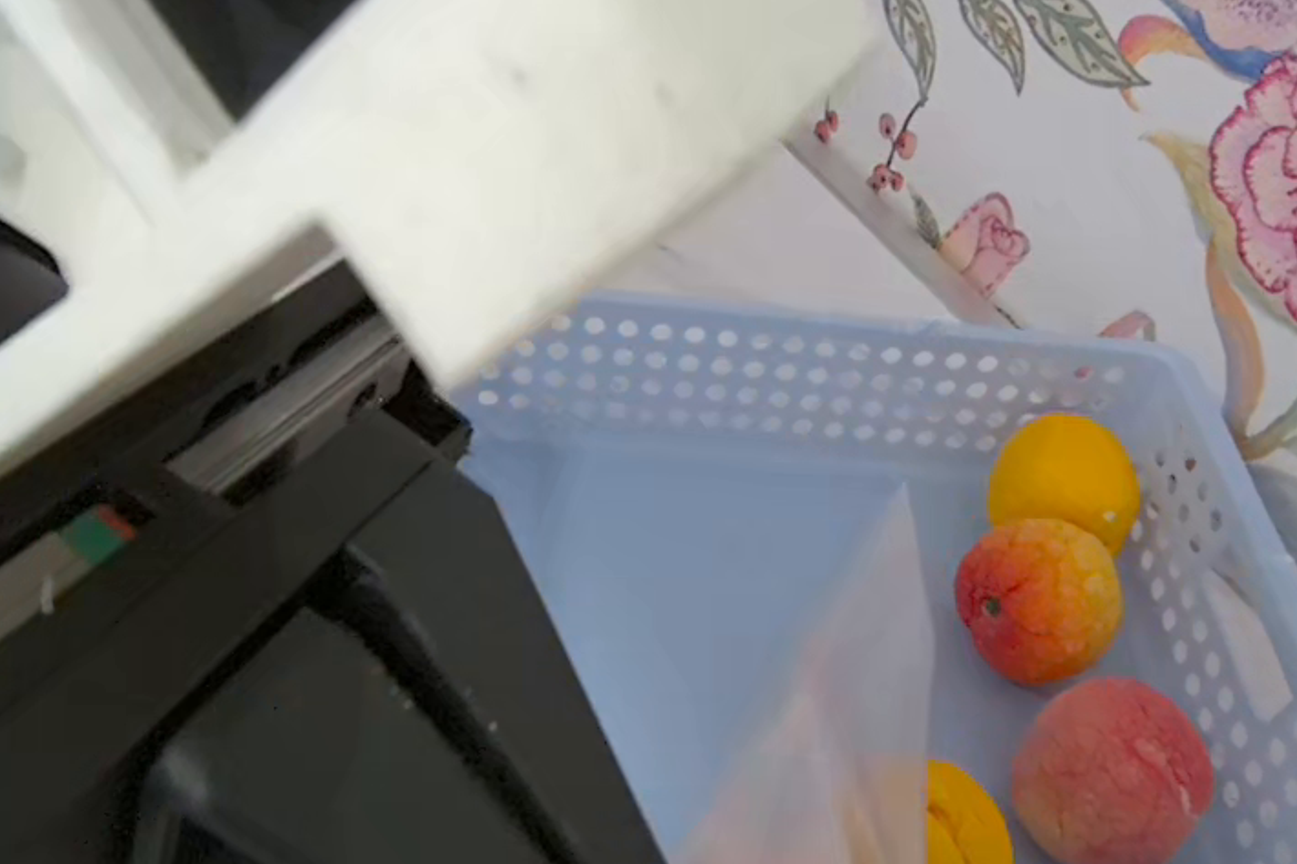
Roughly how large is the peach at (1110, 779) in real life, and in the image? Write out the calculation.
True span ~ 6.8 cm
Edges: (1056, 861), (1165, 699)
Span in the image = sqrt((1165 - 1056)**2 + (861 - 699)**2) = 195 px
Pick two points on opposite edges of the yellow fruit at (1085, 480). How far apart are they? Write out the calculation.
True span ~ 5.9 cm
Edges: (996, 460), (1140, 493)
Span in the image = sqrt((1140 - 996)**2 + (493 - 460)**2) = 148 px
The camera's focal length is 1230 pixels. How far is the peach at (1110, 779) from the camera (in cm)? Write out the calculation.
Depth = focal length * true span / span in the image = 1230 * 6.8 / 195 = 42.9 cm
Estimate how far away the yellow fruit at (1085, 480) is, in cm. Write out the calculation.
Depth = focal length * true span / span in the image = 1230 * 5.9 / 148 = 49.0 cm
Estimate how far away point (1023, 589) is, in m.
0.488
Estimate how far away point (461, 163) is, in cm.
7.0
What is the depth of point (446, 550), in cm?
12.8
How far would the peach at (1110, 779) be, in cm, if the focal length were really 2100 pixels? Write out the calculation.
Depth = focal length * true span / span in the image = 2100 * 6.8 / 195 = 73.2 cm
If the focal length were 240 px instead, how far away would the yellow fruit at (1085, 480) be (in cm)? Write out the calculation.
Depth = focal length * true span / span in the image = 240 * 5.9 / 148 = 9.6 cm
